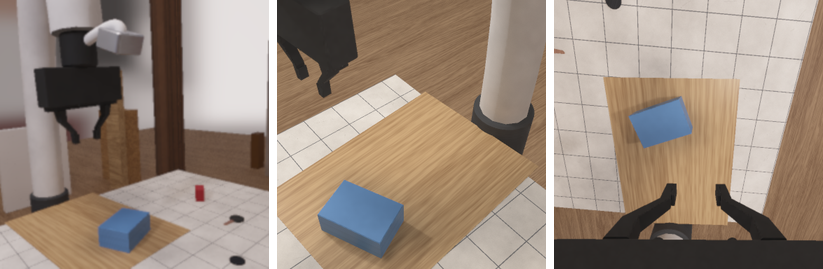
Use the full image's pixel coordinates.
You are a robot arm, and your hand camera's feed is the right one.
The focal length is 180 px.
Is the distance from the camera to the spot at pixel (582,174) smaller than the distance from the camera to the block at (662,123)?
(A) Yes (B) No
(B)
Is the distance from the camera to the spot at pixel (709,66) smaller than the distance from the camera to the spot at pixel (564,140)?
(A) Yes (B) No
(A)
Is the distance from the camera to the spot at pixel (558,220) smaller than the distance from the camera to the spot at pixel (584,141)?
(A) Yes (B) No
(B)
